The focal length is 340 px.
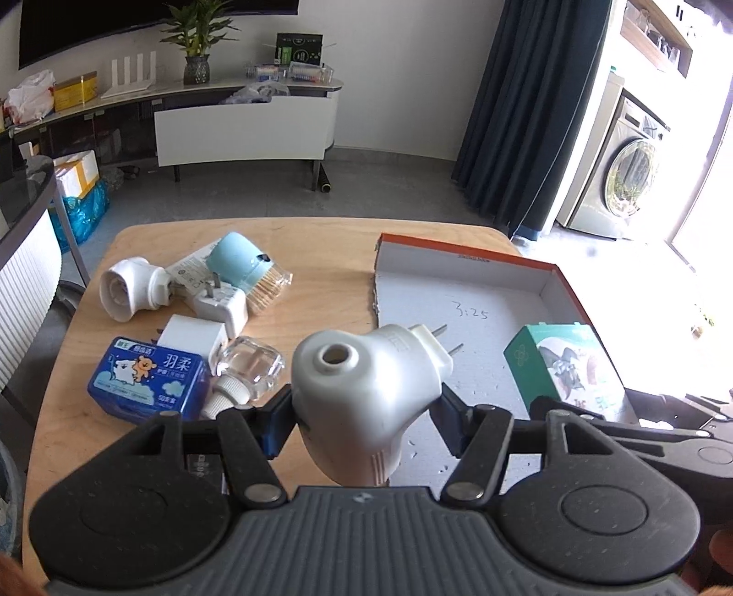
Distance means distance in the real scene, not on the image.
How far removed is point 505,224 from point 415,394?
1.383 m

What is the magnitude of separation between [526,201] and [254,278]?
1177 millimetres

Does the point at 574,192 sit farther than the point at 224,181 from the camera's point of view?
Yes

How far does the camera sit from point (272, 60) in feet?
3.658

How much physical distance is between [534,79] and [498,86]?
25.9cm

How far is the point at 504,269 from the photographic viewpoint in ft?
1.228

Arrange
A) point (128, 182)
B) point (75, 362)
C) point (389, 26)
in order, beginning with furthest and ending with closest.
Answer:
point (128, 182) > point (389, 26) > point (75, 362)

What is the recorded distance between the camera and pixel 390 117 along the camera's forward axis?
1.457 metres

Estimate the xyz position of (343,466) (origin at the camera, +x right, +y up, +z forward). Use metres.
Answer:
(-0.008, -0.057, 0.118)

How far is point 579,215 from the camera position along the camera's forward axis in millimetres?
1478

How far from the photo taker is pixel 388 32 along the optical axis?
1119mm

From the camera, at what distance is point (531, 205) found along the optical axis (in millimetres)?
1103

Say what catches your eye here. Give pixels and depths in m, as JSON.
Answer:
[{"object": "tabletop", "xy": [321, 239], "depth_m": 0.409}, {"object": "tissue pack", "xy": [147, 385], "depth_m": 0.200}]

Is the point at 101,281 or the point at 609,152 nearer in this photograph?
the point at 101,281

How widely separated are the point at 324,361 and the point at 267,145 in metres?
1.128

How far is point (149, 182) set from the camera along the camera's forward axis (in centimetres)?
120.5

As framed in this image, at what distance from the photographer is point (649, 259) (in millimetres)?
1671

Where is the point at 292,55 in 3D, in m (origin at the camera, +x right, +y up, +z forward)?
(-0.298, 1.053, 1.078)
